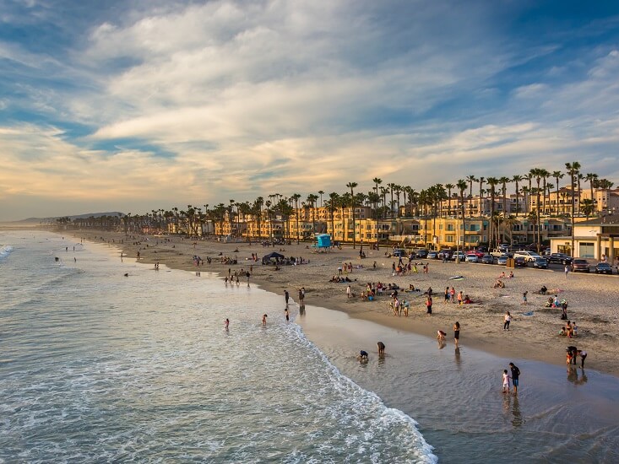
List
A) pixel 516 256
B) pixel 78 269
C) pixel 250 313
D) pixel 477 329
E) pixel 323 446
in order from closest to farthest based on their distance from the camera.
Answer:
pixel 323 446
pixel 477 329
pixel 250 313
pixel 516 256
pixel 78 269

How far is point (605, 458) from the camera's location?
12562 millimetres

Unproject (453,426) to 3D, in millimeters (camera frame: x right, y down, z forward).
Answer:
(4854, 6545, 14894)

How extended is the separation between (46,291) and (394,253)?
174 ft

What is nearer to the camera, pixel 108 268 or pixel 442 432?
pixel 442 432

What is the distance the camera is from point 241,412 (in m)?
16.7

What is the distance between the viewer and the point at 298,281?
52841 mm

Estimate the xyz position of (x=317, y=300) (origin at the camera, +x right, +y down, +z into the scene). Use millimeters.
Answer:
(774, 6207, 40083)

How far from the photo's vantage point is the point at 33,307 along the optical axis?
126ft

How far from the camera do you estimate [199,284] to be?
2093 inches

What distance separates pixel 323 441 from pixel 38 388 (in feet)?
43.2

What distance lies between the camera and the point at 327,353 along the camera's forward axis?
24.1 m

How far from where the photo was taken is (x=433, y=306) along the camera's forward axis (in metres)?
34.2

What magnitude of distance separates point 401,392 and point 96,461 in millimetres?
11039

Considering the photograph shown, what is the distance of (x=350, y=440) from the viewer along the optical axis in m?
14.5

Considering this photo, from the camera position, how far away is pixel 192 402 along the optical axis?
17755mm

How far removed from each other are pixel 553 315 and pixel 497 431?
17.4 metres

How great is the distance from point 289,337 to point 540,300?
1981cm

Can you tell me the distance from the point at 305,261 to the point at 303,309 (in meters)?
38.7

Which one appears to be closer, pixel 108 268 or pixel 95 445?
pixel 95 445

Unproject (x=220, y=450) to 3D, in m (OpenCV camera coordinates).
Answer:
(-2.79, 6.89, 14.13)

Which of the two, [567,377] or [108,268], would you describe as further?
[108,268]

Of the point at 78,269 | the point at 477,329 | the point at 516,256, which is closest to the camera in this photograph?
the point at 477,329
